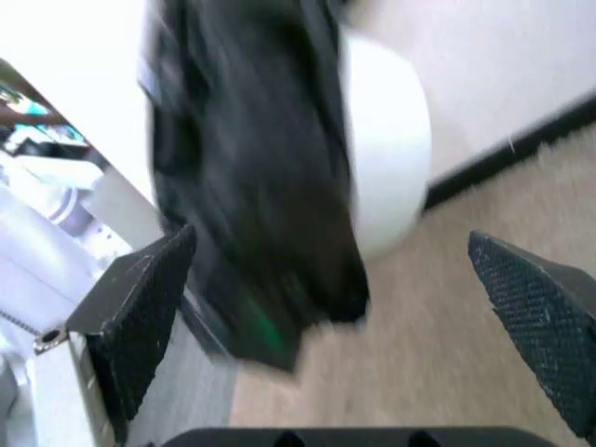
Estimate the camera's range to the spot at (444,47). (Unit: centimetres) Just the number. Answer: 50.1
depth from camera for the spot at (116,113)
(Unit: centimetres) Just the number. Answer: 66.5
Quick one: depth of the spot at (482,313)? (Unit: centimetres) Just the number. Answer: 53.1
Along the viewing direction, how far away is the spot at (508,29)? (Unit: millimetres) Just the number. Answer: 473
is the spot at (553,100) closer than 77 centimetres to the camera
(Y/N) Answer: Y
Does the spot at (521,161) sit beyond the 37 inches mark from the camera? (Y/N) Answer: N
